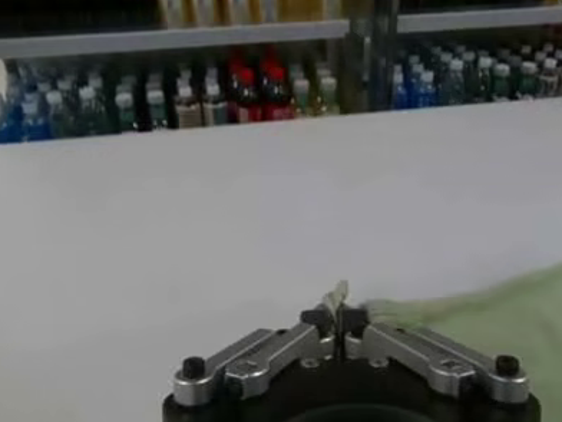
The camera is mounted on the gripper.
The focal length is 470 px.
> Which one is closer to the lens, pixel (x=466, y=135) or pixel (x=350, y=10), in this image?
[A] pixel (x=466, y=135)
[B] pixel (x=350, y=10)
[A]
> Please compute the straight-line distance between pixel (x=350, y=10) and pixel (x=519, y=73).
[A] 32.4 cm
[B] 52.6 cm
[B]
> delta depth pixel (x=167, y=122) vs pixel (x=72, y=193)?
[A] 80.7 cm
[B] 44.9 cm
[A]
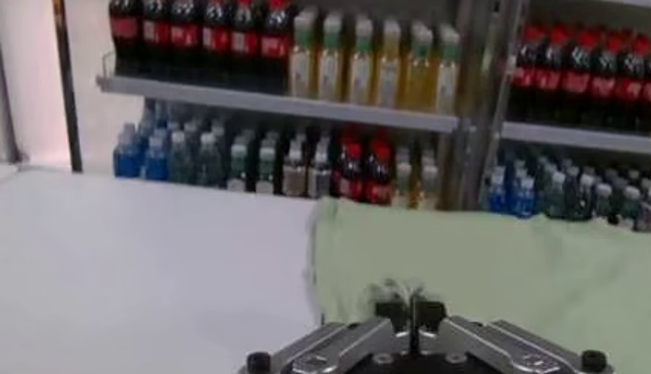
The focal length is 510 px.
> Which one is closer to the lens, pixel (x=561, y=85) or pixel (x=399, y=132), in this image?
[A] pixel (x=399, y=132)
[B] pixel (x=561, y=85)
[B]
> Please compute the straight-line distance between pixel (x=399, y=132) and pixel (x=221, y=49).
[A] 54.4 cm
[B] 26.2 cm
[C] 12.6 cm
[A]
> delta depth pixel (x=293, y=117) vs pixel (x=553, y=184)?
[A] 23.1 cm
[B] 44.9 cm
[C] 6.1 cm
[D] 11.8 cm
[A]
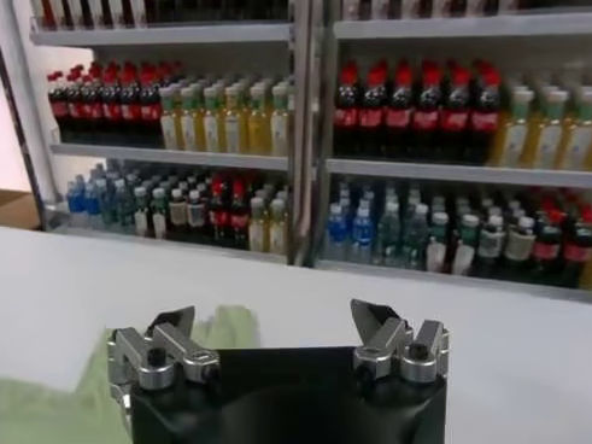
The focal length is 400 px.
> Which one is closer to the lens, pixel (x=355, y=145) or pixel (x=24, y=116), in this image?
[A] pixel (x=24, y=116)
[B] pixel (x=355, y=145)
[B]
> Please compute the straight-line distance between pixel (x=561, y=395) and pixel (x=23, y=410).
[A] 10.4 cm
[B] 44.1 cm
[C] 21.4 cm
[B]
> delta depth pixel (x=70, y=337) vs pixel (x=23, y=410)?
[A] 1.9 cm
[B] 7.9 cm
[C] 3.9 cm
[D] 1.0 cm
[B]
